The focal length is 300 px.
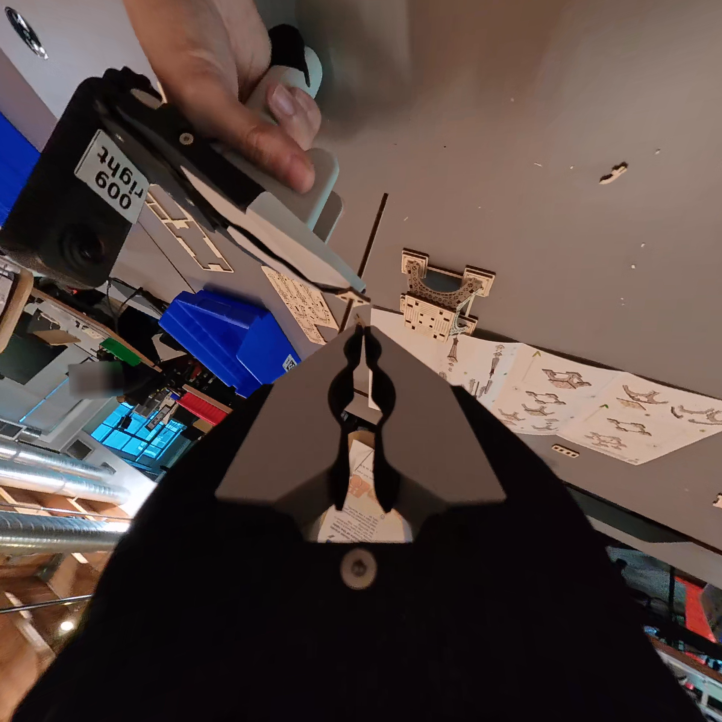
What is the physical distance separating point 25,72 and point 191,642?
23.04 inches

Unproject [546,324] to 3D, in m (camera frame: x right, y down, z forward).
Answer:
(0.165, -0.032, 0.269)

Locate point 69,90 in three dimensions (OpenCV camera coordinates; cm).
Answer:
(-31.6, -29.3, 32.9)

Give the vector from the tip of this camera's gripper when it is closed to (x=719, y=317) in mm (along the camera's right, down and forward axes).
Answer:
(235, -14, 46)

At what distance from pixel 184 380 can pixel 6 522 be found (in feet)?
7.357

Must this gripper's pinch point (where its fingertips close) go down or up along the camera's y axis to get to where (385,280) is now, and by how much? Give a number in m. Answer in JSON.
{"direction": "up", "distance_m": 0.072}

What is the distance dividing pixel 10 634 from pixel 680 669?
4.731m

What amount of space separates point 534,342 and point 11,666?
454.8cm

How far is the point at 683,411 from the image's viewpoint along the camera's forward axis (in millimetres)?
271

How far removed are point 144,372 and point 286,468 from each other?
393.8 cm

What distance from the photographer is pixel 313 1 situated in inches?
6.72

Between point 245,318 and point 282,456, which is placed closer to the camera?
point 282,456

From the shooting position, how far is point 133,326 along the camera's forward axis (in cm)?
311.3

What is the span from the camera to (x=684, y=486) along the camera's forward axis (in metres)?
0.358

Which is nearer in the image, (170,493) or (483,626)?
(483,626)

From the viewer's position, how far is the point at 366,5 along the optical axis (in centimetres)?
16.1

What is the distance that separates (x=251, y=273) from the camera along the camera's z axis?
45.8 centimetres

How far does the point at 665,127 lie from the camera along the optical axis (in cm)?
14.5

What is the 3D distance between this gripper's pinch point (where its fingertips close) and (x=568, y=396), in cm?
27.7

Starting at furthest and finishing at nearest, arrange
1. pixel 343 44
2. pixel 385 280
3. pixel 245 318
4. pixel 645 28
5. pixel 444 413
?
pixel 245 318 → pixel 385 280 → pixel 343 44 → pixel 645 28 → pixel 444 413

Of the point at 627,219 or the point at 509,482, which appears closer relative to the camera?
the point at 509,482

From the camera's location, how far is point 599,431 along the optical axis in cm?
34.8

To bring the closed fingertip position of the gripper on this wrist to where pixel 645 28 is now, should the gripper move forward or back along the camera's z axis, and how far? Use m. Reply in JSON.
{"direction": "back", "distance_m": 0.027}

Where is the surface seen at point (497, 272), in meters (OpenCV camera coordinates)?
(0.113, -0.073, 0.251)

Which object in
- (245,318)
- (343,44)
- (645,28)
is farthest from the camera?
(245,318)

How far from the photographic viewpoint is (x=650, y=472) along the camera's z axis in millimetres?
368

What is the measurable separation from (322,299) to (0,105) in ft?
1.786
